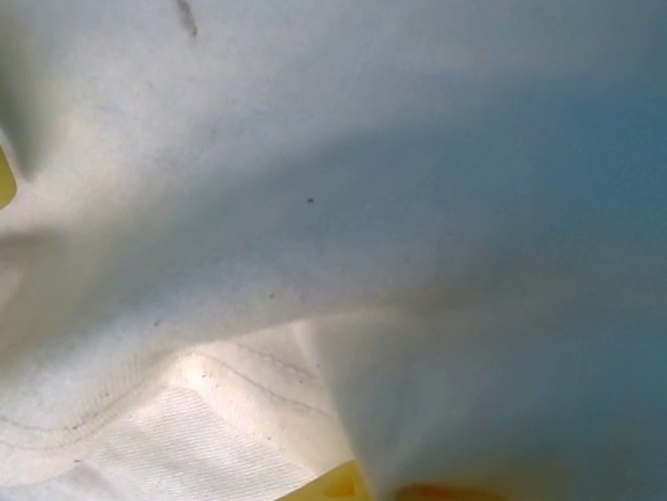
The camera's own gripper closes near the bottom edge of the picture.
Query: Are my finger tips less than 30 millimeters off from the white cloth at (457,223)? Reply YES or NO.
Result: NO
